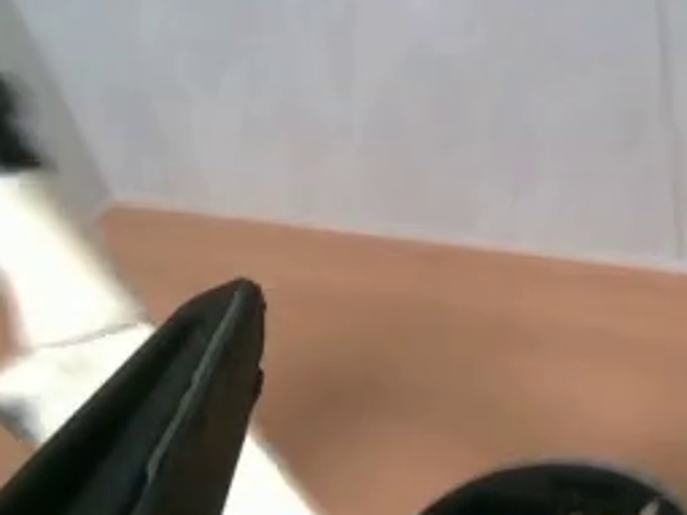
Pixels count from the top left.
distance camera the point at (206, 481)
Answer: 10.6cm
distance camera the point at (230, 316)
Answer: 11.9cm
distance camera the point at (521, 60)
Answer: 74.3cm
